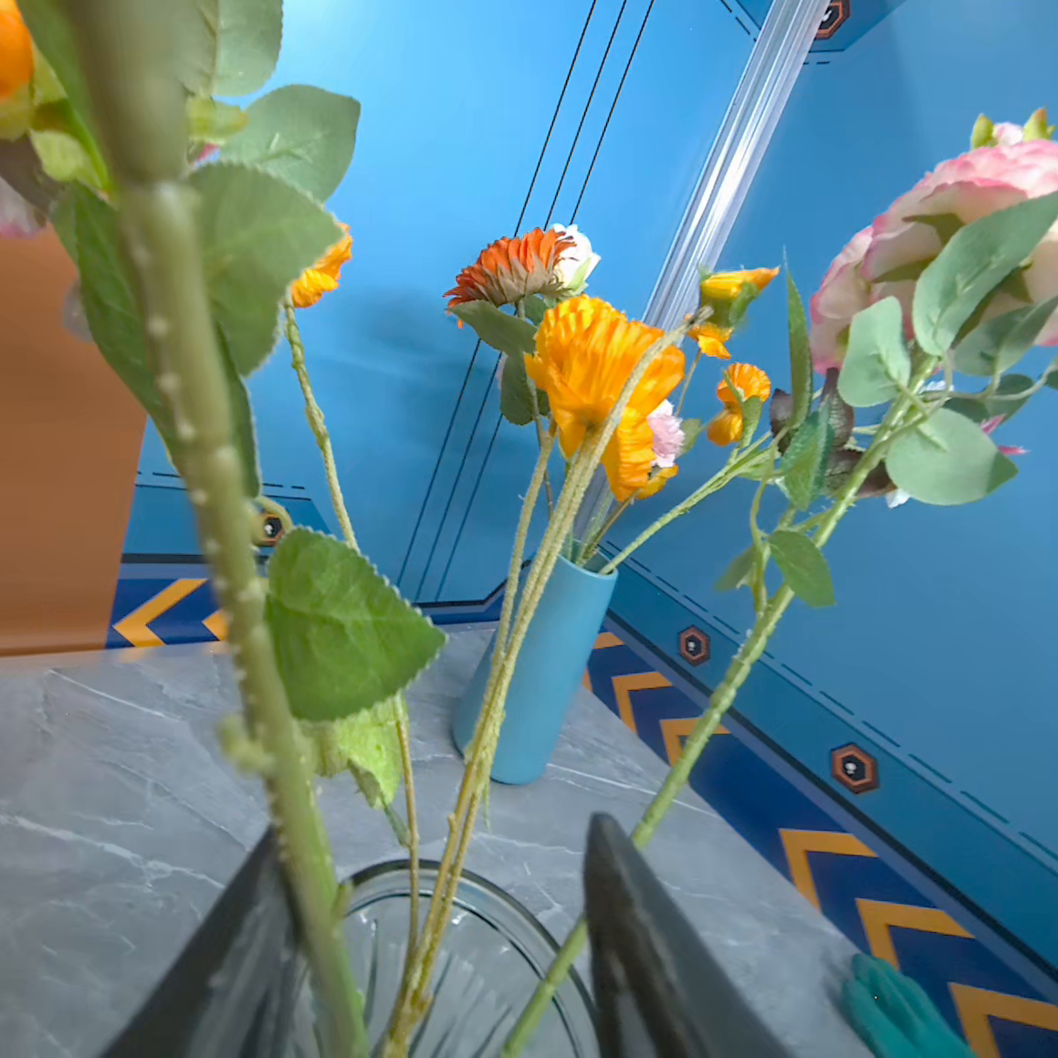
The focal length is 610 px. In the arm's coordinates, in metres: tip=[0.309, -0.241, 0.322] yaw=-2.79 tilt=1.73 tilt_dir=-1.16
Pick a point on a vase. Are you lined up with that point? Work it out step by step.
Vase: at (578, 591)
Where the gripper would land, going straight down: below the picture
Offset right in the picture ~ 0.167 m
Offset up in the picture ~ 0.404 m
Picture right, in the arm's axes = (cos(yaw), sin(yaw)) = (cos(-2.79), sin(-2.79)) = (-0.939, -0.344)
Picture up, in the arm's axes = (-sin(yaw), cos(yaw)) = (0.344, -0.939)
Move = offset right * picture right + offset up * picture up = 0.167 * (-0.939, -0.344) + 0.404 * (0.344, -0.939) = (-0.018, -0.437) m
Goal = tip + move = (0.309, -0.241) + (-0.018, -0.437) = (0.291, -0.678) m
Length of the move = sqrt((-0.018)**2 + (-0.437)**2) = 0.437 m
Lined up (within 0.02 m)? 0.437 >= 0.02, so no
